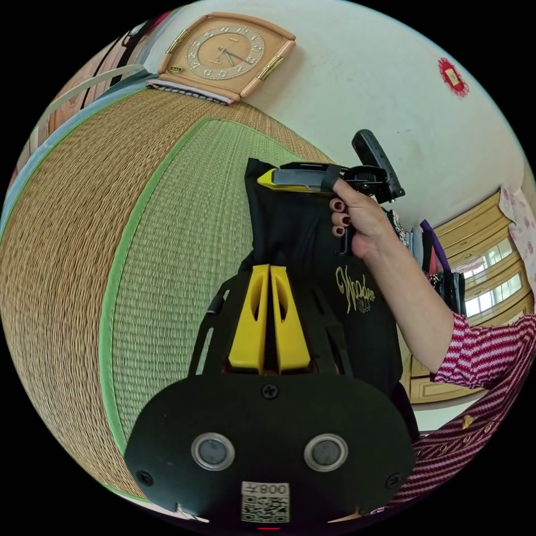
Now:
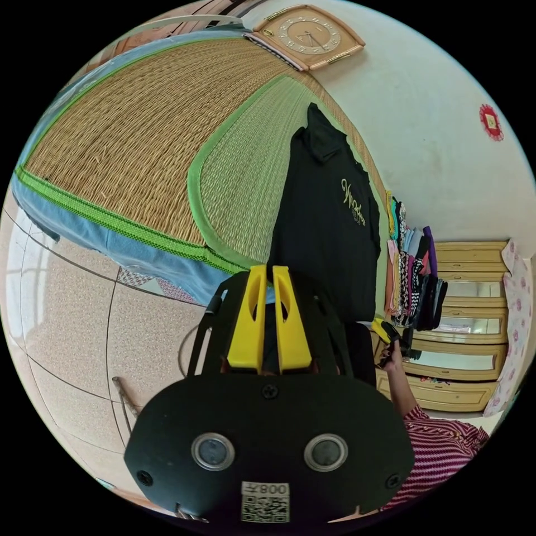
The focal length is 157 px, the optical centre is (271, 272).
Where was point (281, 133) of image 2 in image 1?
[205, 277]
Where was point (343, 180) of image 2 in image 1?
[336, 268]
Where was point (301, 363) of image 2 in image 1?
on the gripper
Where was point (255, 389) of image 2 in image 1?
on the gripper
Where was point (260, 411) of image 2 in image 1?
on the gripper
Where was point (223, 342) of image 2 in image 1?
on the gripper
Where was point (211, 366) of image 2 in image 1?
on the gripper
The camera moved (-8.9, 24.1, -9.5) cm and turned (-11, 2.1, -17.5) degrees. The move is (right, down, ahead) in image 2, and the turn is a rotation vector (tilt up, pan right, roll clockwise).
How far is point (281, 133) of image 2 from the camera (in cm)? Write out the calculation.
Match in image 1: (205, 277)
Lens distortion: too large to triangulate
Estimated depth: about 24.8 cm
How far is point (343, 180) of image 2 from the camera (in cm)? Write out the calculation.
Match in image 1: (336, 268)
Lens distortion: too large to triangulate
Estimated depth: about 38.3 cm
